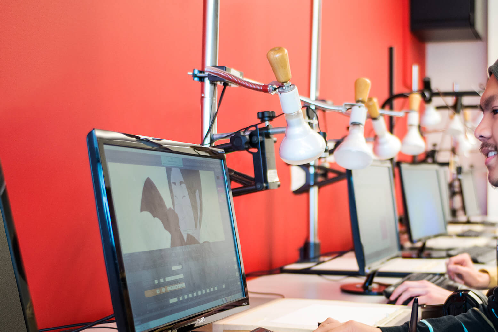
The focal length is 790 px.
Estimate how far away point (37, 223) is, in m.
1.492
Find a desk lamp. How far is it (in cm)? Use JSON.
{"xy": [291, 108], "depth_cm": 146.4}
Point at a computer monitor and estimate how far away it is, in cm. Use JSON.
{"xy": [164, 242], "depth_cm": 122.0}
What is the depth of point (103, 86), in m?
1.656
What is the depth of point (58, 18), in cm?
151.1
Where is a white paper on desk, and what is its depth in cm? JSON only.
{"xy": [309, 315], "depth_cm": 155.7}
